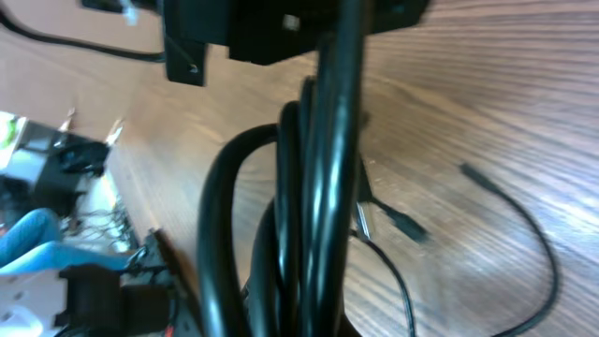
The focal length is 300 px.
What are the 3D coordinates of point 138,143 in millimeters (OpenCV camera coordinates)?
(-364, -54, 696)

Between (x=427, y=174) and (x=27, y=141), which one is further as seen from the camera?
(x=27, y=141)

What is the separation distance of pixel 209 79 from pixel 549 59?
492mm

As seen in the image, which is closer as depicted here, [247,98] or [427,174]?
[427,174]

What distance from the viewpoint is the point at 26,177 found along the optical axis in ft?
10.431

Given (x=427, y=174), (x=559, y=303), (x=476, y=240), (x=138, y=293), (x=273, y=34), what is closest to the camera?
(x=273, y=34)

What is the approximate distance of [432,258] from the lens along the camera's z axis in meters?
0.248

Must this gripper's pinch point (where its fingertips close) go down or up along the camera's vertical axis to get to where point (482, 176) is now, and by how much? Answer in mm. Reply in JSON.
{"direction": "up", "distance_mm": 27}

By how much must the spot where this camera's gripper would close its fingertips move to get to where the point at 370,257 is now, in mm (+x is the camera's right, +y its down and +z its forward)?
(68, 50, 187)

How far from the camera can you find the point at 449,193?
25.2cm

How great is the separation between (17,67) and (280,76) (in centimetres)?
62.6

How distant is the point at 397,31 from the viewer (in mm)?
325

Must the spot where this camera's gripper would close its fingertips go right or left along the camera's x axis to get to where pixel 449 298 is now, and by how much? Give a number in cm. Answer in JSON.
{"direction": "right", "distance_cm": 11.9}

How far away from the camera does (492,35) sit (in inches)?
10.26

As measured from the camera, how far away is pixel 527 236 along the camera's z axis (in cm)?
21.3

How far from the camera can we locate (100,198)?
3.175m

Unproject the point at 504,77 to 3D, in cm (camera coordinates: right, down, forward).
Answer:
(17.1, -7.4, 24.7)

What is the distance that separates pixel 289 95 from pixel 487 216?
269 millimetres

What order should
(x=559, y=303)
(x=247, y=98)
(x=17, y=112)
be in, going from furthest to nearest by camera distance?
(x=17, y=112), (x=247, y=98), (x=559, y=303)

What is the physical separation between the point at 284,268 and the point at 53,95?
2.866 feet

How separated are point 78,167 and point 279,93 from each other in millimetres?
3914

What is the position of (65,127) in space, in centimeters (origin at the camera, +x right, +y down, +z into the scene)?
(-57.9, -9.8, 75.3)

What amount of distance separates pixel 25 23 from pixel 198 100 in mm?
426

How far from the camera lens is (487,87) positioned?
0.832 ft

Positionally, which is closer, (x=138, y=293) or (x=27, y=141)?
(x=138, y=293)

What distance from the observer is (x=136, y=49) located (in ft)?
2.512

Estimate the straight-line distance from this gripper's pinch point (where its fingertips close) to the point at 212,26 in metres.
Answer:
0.087
